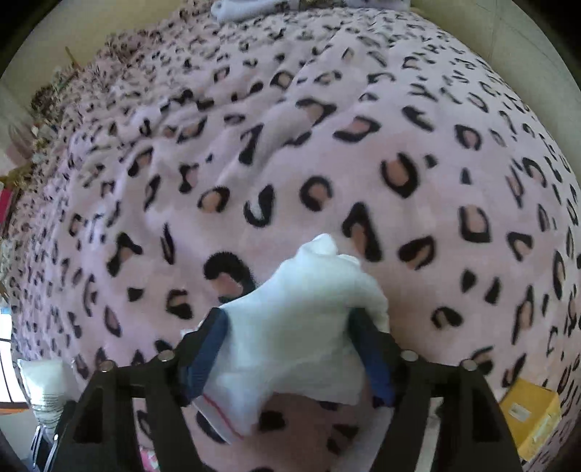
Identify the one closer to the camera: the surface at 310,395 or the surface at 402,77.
the surface at 310,395
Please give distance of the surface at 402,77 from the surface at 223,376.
0.31 metres
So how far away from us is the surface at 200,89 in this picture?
0.20 metres
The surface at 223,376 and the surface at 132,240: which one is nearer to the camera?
the surface at 223,376
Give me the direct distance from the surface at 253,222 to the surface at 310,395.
0.11 metres
